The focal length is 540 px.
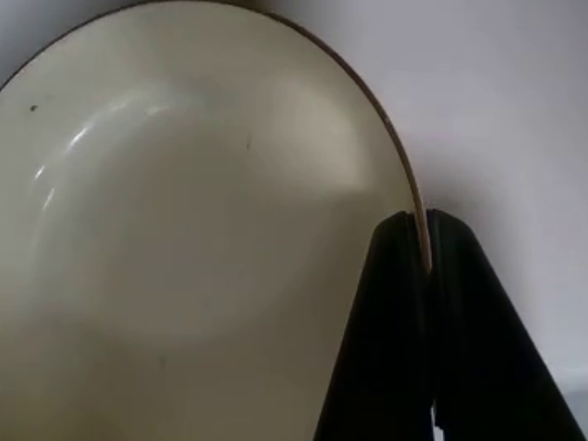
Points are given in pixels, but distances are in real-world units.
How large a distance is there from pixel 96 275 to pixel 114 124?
0.050 metres

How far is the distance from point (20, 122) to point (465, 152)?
14.0 cm

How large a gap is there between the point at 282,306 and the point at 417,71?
0.089 metres

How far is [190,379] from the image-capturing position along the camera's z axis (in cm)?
17.8

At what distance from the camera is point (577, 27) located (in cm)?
16.5

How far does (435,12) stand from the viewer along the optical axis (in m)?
0.180

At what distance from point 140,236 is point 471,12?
0.434ft

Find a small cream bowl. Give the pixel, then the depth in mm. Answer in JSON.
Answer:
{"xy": [154, 260], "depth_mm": 185}

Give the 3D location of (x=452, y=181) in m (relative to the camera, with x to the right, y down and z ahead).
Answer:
(0.051, -0.012, 0.167)

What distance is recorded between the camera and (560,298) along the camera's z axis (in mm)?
150

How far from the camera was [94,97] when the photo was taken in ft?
0.603

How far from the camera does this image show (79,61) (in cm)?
17.7

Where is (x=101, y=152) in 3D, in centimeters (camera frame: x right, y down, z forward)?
(-6.1, -2.2, 18.9)

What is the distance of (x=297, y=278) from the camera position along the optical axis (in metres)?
0.168

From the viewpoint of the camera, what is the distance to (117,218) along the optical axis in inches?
7.44
